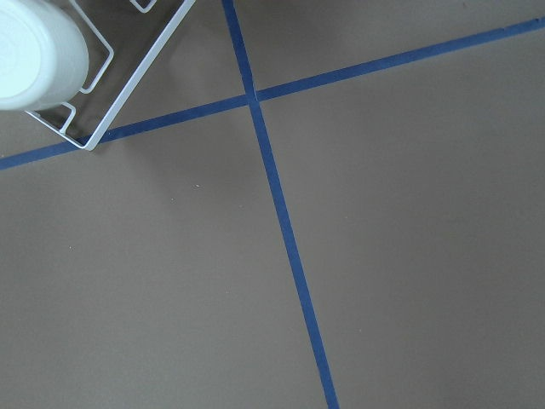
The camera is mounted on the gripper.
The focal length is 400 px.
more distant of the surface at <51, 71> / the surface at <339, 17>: the surface at <339, 17>
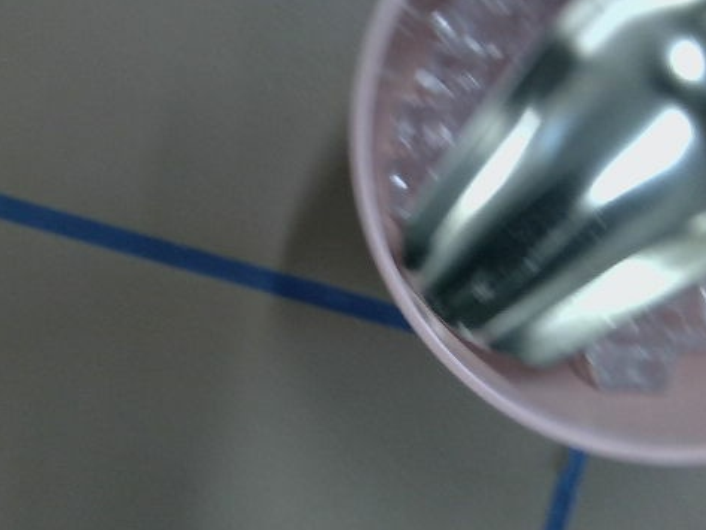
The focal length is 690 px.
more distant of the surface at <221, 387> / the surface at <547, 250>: the surface at <221, 387>
